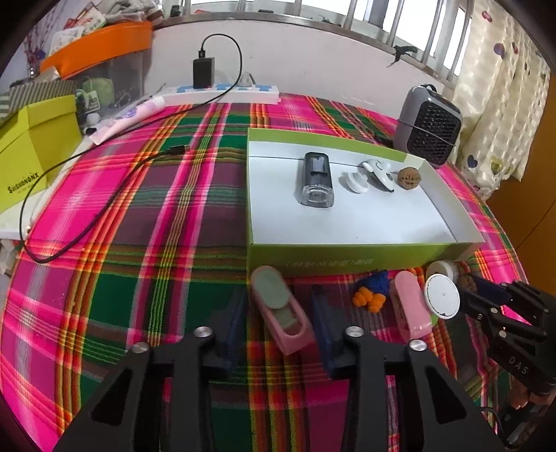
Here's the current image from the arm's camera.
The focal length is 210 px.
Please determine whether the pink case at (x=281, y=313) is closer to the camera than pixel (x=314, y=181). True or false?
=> true
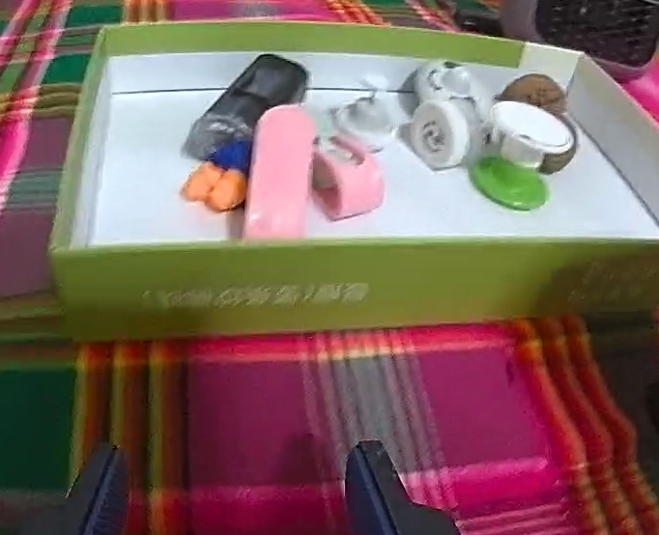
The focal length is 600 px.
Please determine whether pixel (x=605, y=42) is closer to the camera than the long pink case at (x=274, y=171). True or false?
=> false
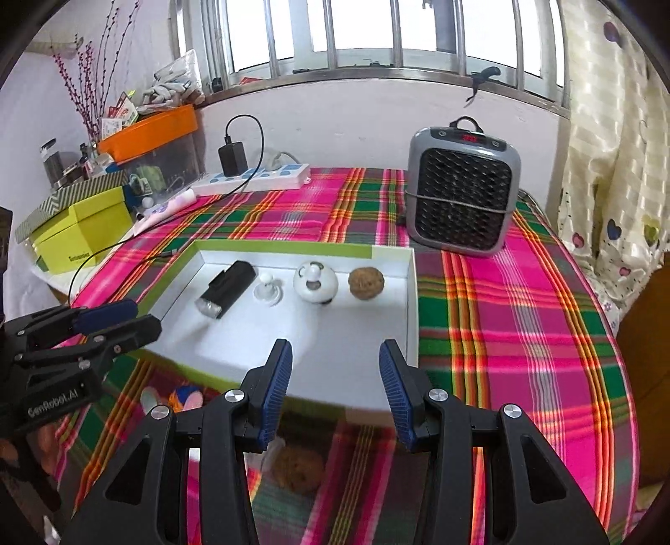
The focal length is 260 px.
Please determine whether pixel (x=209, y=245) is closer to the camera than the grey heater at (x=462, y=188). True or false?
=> false
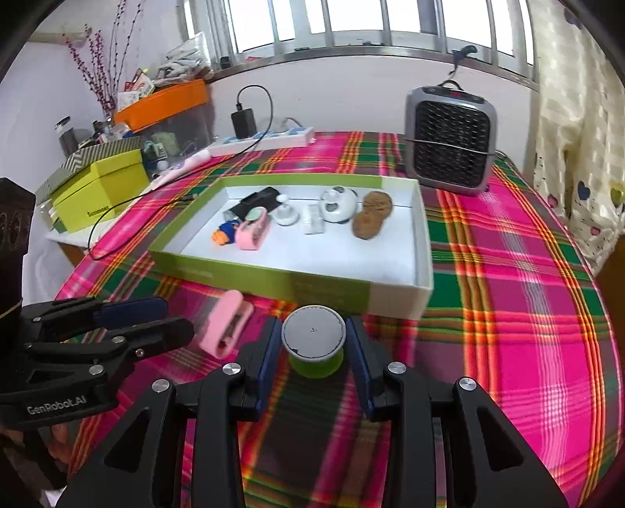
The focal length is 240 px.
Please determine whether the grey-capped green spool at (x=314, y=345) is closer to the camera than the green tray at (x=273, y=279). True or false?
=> true
